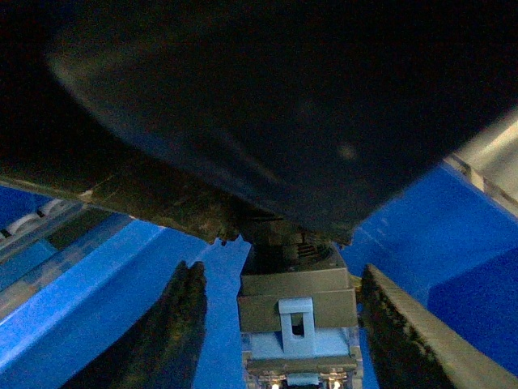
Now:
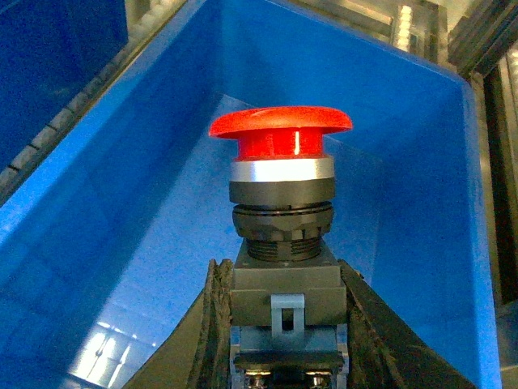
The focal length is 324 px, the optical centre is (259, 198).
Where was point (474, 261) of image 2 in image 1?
out of view
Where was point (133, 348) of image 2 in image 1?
out of view
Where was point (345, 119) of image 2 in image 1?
moved
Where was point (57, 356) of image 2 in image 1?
out of view
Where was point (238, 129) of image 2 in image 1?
moved
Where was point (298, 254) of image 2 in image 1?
moved
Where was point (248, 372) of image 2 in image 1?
moved
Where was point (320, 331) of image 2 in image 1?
moved
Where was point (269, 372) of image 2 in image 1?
moved
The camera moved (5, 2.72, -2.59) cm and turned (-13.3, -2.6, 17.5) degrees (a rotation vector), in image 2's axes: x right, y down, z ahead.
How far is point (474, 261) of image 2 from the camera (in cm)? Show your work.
Match in image 1: out of view, so can't triangulate
Depth ≈ 25.6 cm
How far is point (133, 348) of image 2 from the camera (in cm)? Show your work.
Match in image 1: out of view, so can't triangulate
Depth ≈ 30.0 cm
